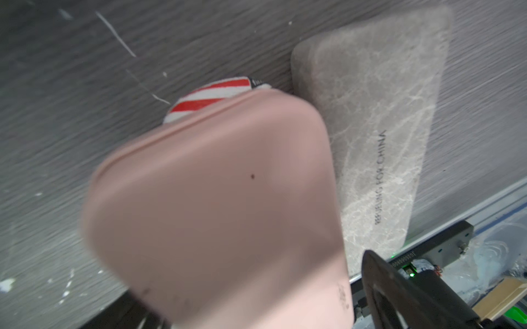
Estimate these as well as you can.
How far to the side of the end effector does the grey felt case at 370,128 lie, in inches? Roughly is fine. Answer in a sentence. The arm's lateral step to align the jaws with the grey felt case at 370,128 is 2 inches to the right.
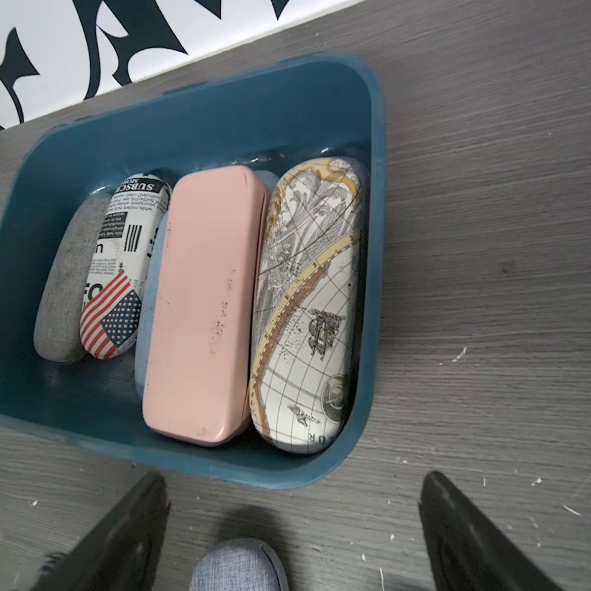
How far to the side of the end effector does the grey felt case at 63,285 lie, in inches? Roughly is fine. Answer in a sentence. The arm's lateral step to align the jaws with the grey felt case at 63,285 is 9 inches to the left.
